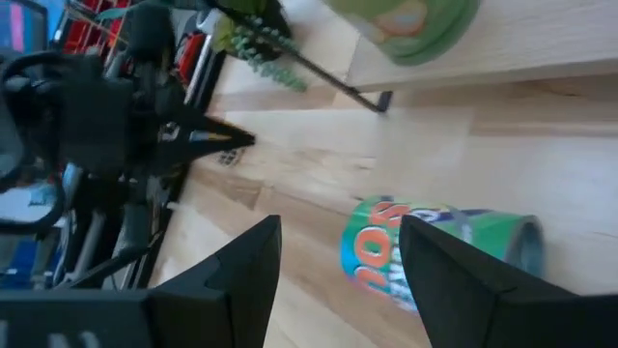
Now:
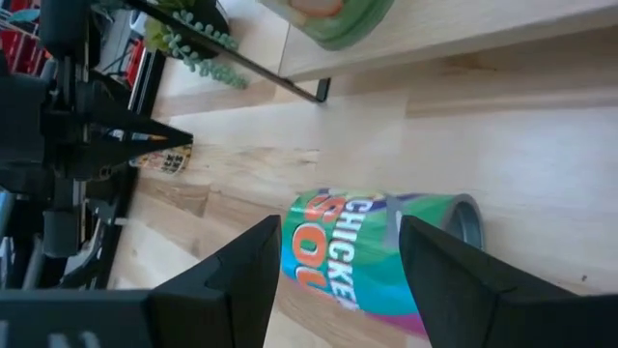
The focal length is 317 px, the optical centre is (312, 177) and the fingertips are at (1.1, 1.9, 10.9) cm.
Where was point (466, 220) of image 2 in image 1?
[529, 241]
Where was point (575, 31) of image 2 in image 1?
out of view
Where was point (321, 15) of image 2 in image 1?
[402, 35]
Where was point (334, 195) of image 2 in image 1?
[398, 203]
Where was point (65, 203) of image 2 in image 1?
[141, 196]
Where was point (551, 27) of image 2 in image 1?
out of view
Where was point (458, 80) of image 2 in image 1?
[528, 103]
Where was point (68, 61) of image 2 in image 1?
[149, 65]
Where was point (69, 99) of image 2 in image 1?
[149, 100]
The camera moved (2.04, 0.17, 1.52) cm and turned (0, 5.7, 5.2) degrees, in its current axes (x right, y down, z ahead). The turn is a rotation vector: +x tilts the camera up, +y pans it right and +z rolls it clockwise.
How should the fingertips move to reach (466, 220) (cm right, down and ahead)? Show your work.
Same point in image 1: (529, 241)
Lens distortion: small
Without the rotation = (529, 241) rotated by (0, -5.7, -5.2) degrees = (490, 220)
Shift in x = 490 - 466 = 24 px
Pixels from centre = 490 - 312 = 178 px
Depth = (focal length × move right - pixels from centre × move ahead) / shift = (317 × 2.04 - 178 × 1.52) / 24 = (646.68 - 270.56) / 24 = 376.12 / 24 = 15.7 cm
Right of the camera = (x - centre x) × depth / focal length = (466 - 312) × 15.7 / 317 = 7.6 cm
Down from the camera = (y - centre y) × depth / focal length = (220 - 177) × 15.7 / 317 = 2.1 cm
Offset = (right, down, depth) - fingertips = (7.6, 2.1, 15.7) - (1.1, 1.9, 10.9) = (6.5, 0.2, 4.8) cm
Is that point where the fingertips would close? no
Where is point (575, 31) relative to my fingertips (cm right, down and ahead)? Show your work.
Same point in image 1: out of view, so can't triangulate
Estimated depth ≈ 11.8 cm
Right of the camera = (x - centre x) × depth / focal length = (575 - 312) × 11.8 / 317 = 9.8 cm
Down from the camera = (y - centre y) × depth / focal length = (31 - 177) × 11.8 / 317 = -5.4 cm
Offset = (right, down, depth) - fingertips = (9.8, -5.4, 11.8) - (1.1, 1.9, 10.9) = (8.7, -7.3, 0.9) cm
Is that point where the fingertips would close? no
